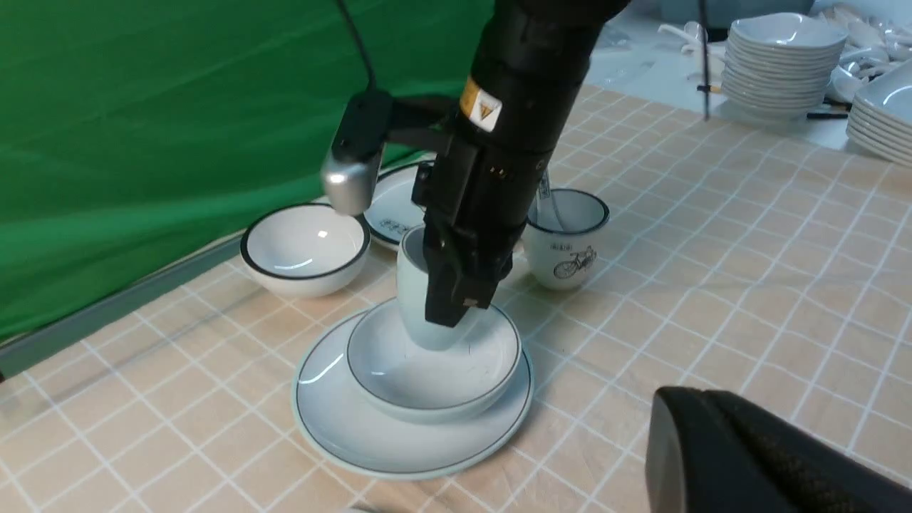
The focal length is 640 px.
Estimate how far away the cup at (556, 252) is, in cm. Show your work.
True size ~ 9.4 cm
Edge pixels: (546, 287), (576, 190)
Size in the image = sqrt((576 - 546)**2 + (287 - 190)**2) = 102 px
Distance = focal length * true size / size in the image = 640 * 9.4 / 102 = 59.0 cm
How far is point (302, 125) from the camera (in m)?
0.708
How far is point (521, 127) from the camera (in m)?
0.343
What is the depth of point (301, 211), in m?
0.616
